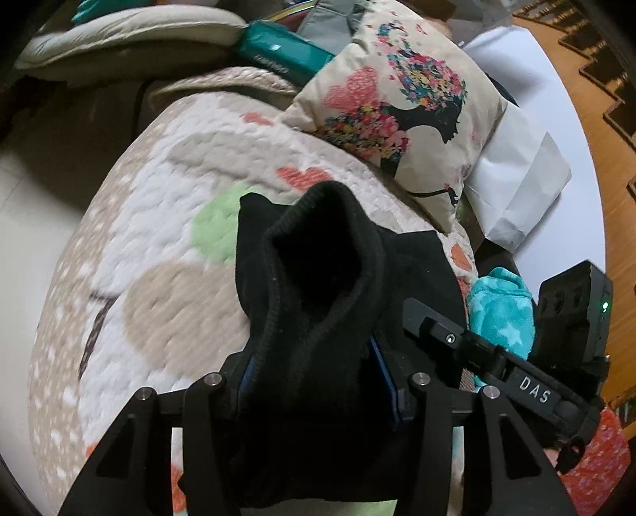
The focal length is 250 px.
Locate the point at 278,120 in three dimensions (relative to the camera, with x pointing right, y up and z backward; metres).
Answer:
(-0.055, 0.210, -0.301)

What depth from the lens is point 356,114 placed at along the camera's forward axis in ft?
0.968

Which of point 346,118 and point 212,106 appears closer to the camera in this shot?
point 212,106

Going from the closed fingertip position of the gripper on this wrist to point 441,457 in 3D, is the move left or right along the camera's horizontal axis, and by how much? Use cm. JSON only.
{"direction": "right", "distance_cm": 3.2}

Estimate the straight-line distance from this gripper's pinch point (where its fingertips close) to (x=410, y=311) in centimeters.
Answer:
5.5

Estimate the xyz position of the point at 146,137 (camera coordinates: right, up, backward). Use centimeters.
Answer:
(-18.9, 14.3, -19.2)

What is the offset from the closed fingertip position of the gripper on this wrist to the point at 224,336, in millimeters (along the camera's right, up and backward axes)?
(-60, -11, -17)

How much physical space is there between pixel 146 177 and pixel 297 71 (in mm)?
299

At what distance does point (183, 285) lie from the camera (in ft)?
0.478

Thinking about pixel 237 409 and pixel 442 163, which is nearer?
pixel 237 409

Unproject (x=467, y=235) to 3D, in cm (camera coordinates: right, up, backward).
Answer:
(38.1, 8.0, -53.3)

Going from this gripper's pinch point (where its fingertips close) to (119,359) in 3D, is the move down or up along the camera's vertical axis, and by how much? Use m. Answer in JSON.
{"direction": "down", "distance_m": 0.021}

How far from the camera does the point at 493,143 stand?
407 millimetres

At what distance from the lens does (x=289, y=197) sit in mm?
238

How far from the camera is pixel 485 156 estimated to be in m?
0.435

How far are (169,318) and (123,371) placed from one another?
49 mm

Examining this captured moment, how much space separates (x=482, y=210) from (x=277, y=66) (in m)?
0.537

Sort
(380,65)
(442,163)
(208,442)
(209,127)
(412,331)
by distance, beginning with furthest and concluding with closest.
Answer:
(442,163) > (380,65) > (209,127) > (412,331) > (208,442)

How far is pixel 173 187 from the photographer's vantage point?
173 mm

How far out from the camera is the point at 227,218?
0.189 meters

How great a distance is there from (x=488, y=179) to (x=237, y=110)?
0.543 m

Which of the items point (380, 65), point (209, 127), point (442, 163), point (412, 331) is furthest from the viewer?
point (442, 163)

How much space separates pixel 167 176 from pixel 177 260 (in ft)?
0.284

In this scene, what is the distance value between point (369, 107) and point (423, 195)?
0.178m

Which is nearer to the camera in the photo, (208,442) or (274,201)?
(208,442)

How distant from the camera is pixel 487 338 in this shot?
324 millimetres

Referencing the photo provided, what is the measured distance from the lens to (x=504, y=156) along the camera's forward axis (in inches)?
15.78
